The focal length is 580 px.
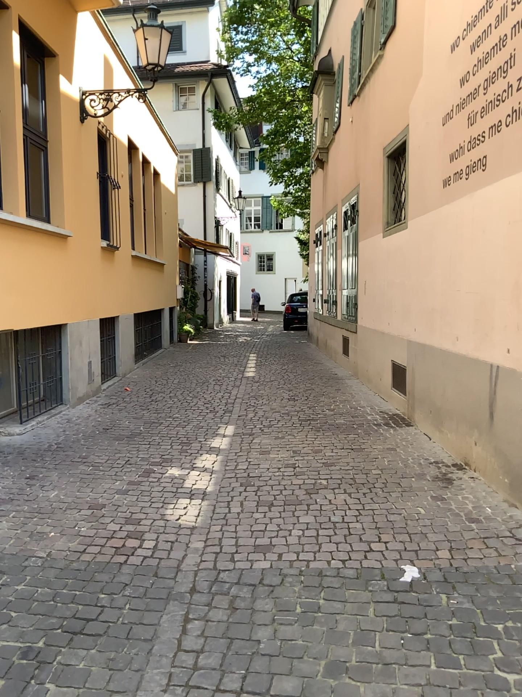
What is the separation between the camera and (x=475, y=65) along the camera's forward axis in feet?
14.3

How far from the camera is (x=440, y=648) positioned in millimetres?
2412

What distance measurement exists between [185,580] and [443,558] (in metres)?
1.40

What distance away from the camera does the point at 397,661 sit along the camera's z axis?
2.33 metres

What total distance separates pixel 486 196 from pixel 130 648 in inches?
147

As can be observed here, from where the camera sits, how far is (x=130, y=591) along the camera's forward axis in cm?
290

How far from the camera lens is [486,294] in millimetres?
4312

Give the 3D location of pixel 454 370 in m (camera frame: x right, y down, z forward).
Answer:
(1.61, 0.20, 4.88)

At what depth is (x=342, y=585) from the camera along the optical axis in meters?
2.93

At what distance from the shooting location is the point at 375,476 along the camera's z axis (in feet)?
14.9

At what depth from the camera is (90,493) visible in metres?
4.20

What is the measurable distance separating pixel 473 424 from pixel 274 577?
2270 mm

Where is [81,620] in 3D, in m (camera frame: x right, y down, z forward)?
(-0.82, 1.24, 2.62)

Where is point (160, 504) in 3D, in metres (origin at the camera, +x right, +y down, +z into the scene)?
(-0.71, 1.10, 4.05)

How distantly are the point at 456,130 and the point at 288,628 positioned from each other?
3949mm

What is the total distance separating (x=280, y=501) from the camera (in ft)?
13.5

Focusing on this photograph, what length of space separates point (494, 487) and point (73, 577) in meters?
2.92
